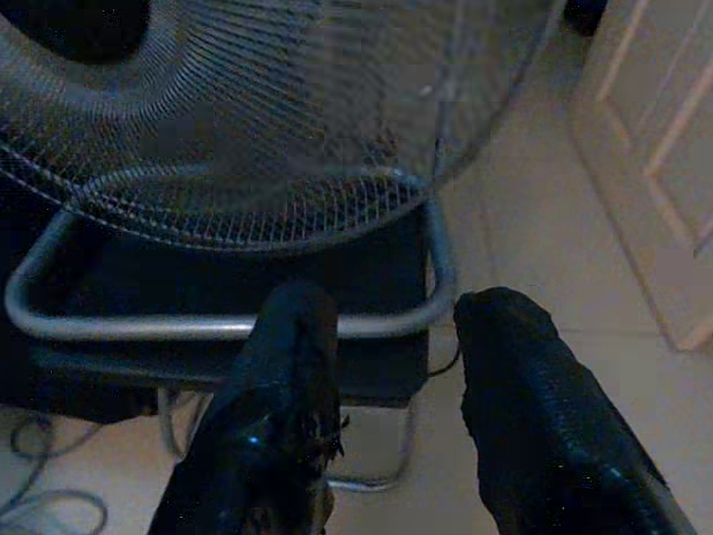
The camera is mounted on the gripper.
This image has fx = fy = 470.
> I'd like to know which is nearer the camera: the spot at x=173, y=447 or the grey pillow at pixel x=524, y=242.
Grey pillow not found
> Is distance camera to the spot at x=220, y=130 smaller than 220 mm? Answer yes or no.
No
> Find a fan grille and give the pixel.
x=259, y=129
